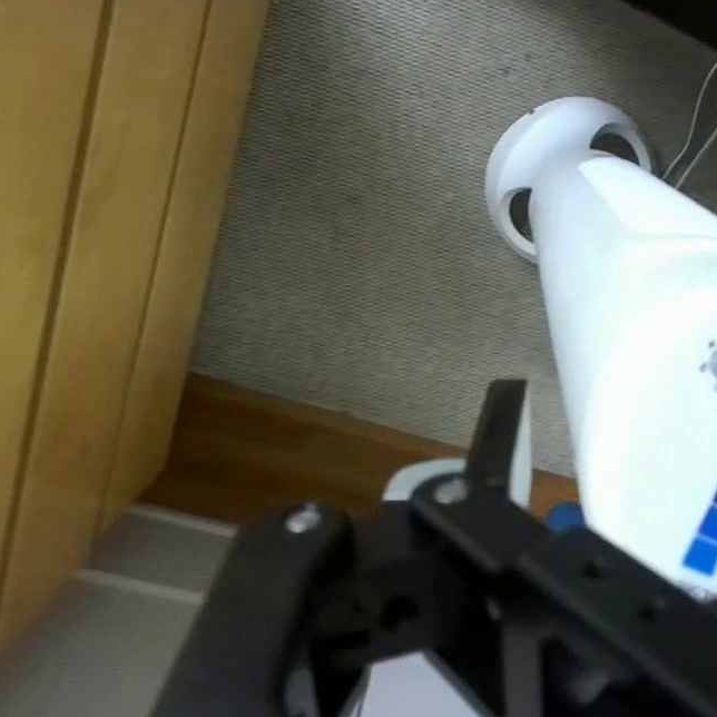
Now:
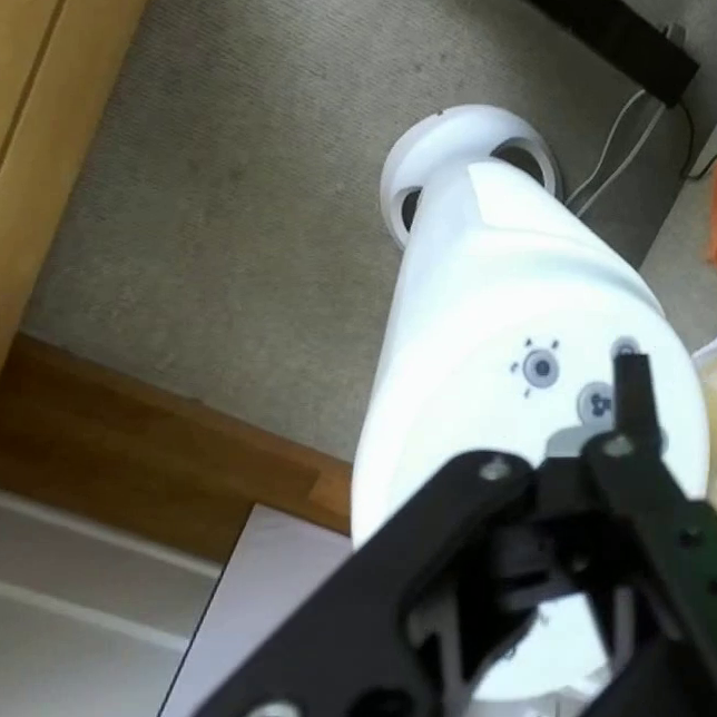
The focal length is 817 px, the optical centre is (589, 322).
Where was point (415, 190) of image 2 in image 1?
[523, 192]
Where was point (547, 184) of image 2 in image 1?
[643, 165]
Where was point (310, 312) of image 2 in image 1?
[436, 318]
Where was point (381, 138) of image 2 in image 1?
[480, 145]
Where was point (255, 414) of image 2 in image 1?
[400, 418]
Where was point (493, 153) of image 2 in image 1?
[592, 144]
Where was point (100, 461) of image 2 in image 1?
[272, 477]
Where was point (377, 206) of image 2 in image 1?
[485, 210]
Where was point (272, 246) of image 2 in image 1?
[394, 261]
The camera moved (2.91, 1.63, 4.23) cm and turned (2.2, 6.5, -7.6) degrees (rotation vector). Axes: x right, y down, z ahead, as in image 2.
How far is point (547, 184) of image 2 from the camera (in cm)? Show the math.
Same point in image 1: (643, 165)
Lens distortion: small
With the camera's turn undone = (643, 165) rotated by (-2.2, -6.5, 7.6) degrees = (568, 200)
Shift in x = 568 - 547 = 21 px
Pixels from centre = 568 - 589 = -21 px
Depth = (focal length · move right - pixels from centre · move ahead) / shift = (817 · 2.91 - (-21) · 4.23) / 21 = (2377.47 - (-88.83)) / 21 = 2466.3 / 21 = 117.4 cm
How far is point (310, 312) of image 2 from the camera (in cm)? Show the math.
Same point in image 1: (436, 318)
Lens distortion: small
With the camera's turn undone = (436, 318) rotated by (-2.2, -6.5, 7.6) degrees = (338, 323)
Shift in x = 338 - 310 = 28 px
Pixels from centre = 338 - 589 = -251 px
Depth = (focal length · move right - pixels from centre · move ahead) / shift = (817 · 2.91 - (-251) · 4.23) / 28 = (2377.47 - (-1061.73)) / 28 = 3439.2 / 28 = 122.8 cm
